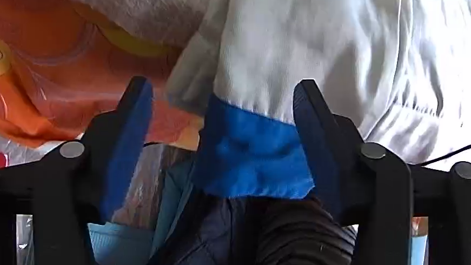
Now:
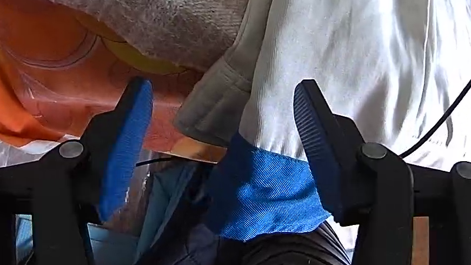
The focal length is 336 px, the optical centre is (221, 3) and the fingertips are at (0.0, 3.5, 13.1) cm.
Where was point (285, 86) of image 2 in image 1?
[250, 50]
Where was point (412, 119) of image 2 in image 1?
[388, 84]
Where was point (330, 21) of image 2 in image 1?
out of view
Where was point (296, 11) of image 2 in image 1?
out of view
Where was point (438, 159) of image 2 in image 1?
[428, 130]
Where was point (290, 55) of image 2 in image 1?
[252, 22]
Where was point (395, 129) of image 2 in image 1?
[370, 94]
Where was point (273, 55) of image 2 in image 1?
[236, 23]
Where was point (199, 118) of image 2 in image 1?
[184, 89]
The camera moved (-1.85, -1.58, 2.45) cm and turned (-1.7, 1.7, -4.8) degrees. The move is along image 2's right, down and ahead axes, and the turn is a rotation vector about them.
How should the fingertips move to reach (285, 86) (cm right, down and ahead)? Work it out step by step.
Same point in image 1: (250, 50)
Lens distortion: small
Without the rotation = (250, 50) rotated by (1.7, -1.7, 4.8) degrees = (236, 42)
Disparity in x = 236 − 285 = -49 px
Pixels from centre = 236 − 221 = 15 px
Depth = (focal length × move right − pixels from centre × move ahead) / disparity = (336 × (-1.85) − 15 × 2.45) / (-49) = (-621.6 − 36.75) / (-49) = -658.35 / (-49) = 13.4 cm
Right of the camera ≈ 2.7 cm
Down from the camera ≈ 3.4 cm
Offset = (right, down, depth) − fingertips = (2.7, 3.4, 13.4) − (0.0, 3.5, 13.1) = (2.7, -0.1, 0.3) cm
If I closed now, would that point be between the fingertips? maybe
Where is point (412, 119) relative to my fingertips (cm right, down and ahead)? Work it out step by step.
Same point in image 1: (388, 84)
Lens distortion: too large to triangulate
Depth ≈ 18.6 cm
Right of the camera ≈ 12.7 cm
Down from the camera ≈ 7.7 cm
Offset = (right, down, depth) − fingertips = (12.7, 7.7, 18.6) − (0.0, 3.5, 13.1) = (12.7, 4.2, 5.5) cm
If I closed now, would that point be between the fingertips? no
